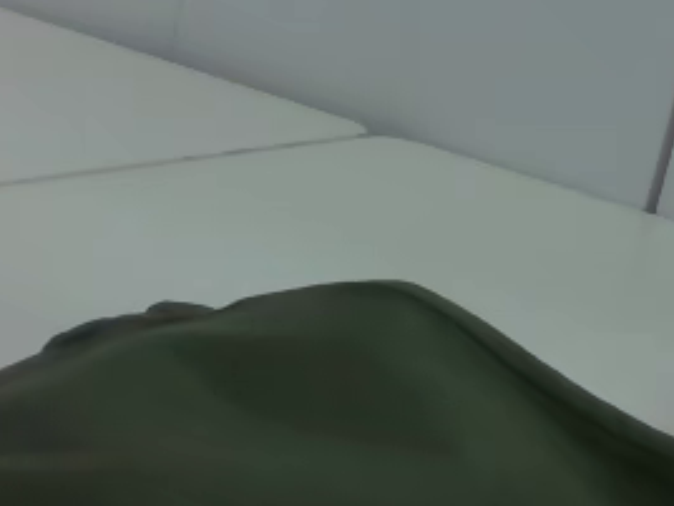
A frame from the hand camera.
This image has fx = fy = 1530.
Input: Estimate the distance from the camera to the point at column 167, row 84. In cm, please.
Output: Roughly 102.4 centimeters
Input: The point at column 21, row 122 vs the point at column 451, row 142, which is nearer the lens?
Output: The point at column 21, row 122
Input: What's the 3D distance the point at column 574, row 179 to the point at column 451, row 142 (cm)?
Output: Roughly 8.8 centimeters
Input: how about the point at column 489, row 106, is it farther than 240 centimeters from the camera
Output: No
